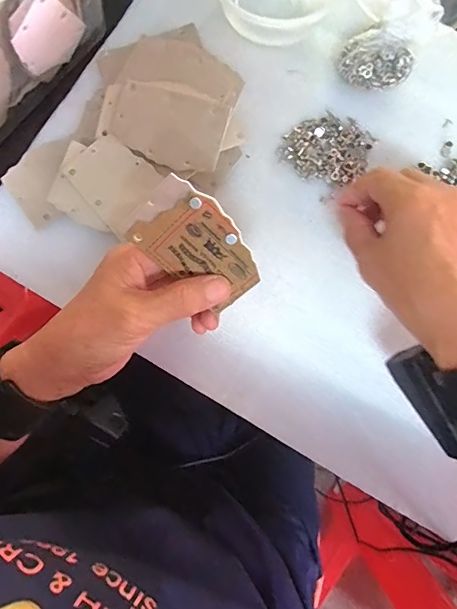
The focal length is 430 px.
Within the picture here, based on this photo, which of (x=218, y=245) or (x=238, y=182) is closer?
(x=218, y=245)

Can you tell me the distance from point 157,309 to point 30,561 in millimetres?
143

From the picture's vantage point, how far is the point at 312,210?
34.5 centimetres

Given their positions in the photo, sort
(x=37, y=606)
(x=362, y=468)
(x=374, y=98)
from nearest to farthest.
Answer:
(x=37, y=606) < (x=362, y=468) < (x=374, y=98)

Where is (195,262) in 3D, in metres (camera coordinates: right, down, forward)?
(-0.021, -0.027, 0.270)

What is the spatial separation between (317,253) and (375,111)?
13.8 cm

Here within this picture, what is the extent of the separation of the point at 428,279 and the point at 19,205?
301 millimetres

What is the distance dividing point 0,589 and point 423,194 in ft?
0.962

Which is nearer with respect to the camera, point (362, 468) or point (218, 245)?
point (218, 245)

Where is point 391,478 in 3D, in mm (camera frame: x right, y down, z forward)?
(119, 127, 323)

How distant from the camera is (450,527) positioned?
0.312m

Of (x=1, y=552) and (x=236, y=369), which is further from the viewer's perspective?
(x=236, y=369)

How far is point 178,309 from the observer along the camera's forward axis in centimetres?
25.9

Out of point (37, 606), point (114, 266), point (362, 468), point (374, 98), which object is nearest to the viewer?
point (37, 606)

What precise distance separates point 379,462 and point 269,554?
15.5cm

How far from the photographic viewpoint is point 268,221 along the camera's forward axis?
0.345m

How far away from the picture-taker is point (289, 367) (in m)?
0.334

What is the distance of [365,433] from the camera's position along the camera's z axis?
0.328 m

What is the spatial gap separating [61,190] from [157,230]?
11.9 centimetres

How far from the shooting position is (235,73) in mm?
338

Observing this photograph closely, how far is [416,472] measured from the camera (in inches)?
12.57

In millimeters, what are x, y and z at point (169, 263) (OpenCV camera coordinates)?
(-37, -26, 272)

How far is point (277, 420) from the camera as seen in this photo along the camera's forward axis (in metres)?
0.329
